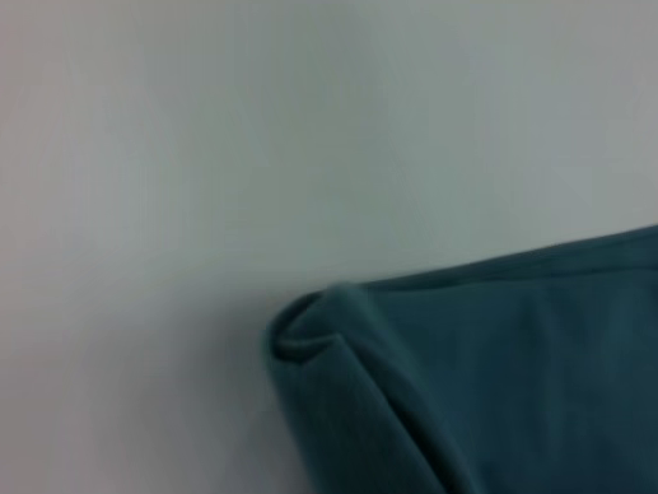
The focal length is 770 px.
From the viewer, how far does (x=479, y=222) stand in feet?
1.13

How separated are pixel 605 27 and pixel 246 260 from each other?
273 millimetres

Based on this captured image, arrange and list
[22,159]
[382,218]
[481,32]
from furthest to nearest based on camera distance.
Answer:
1. [481,32]
2. [382,218]
3. [22,159]

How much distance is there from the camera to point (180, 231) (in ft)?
0.91

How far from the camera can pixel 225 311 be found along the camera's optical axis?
0.28 meters

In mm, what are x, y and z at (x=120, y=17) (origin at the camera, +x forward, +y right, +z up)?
(297, -81, 89)

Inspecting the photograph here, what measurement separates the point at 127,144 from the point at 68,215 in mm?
35

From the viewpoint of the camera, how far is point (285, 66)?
12.81 inches

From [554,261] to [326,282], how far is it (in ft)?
0.39

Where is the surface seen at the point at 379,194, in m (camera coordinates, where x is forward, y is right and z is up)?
(0.324, 0.021, 0.022)

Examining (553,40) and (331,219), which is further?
(553,40)

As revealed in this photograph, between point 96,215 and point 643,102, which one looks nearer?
point 96,215

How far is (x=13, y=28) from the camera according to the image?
277 mm

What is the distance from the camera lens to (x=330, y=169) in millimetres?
317

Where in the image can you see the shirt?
[511,406]

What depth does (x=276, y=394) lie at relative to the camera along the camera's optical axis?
0.922 ft

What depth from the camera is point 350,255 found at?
0.31 m

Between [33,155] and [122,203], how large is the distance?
1.35 inches
